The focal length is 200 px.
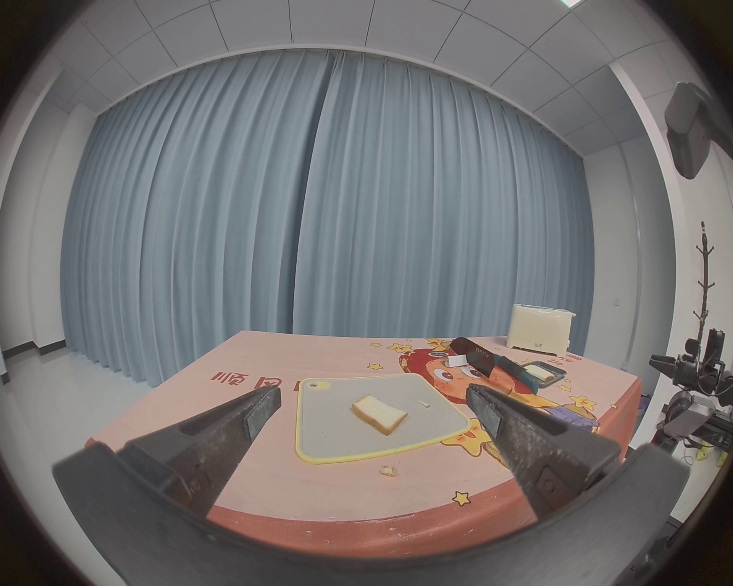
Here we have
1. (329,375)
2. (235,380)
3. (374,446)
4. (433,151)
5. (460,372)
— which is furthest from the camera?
(433,151)

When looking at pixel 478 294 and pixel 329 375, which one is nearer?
pixel 329 375

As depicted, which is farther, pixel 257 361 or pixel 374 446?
pixel 257 361

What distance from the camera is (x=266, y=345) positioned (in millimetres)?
522

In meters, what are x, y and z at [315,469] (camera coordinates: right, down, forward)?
(-0.056, 0.193, 0.171)

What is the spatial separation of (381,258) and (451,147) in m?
1.01

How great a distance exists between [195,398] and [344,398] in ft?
0.83

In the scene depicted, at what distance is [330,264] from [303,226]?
10.30 inches

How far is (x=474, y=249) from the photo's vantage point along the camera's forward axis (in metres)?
1.27

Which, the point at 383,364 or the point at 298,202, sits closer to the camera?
the point at 383,364

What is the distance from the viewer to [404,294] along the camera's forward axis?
47.00 inches

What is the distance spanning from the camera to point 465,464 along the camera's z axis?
0.581ft

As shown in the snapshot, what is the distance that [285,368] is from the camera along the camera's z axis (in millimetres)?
404

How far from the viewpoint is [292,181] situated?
1.02m

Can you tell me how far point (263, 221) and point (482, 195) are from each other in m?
1.47

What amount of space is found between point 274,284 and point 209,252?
49.7 centimetres

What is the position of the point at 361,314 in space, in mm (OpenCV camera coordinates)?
(-28, 125, 1177)

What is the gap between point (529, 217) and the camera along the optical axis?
51.50 inches

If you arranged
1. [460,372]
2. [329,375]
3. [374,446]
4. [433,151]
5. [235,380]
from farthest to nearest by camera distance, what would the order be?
[433,151] → [460,372] → [329,375] → [235,380] → [374,446]

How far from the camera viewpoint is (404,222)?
45.46 inches

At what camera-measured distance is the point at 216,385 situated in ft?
0.95

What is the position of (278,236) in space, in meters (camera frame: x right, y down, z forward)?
(-0.495, -0.322, 1.046)

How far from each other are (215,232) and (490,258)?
6.038ft
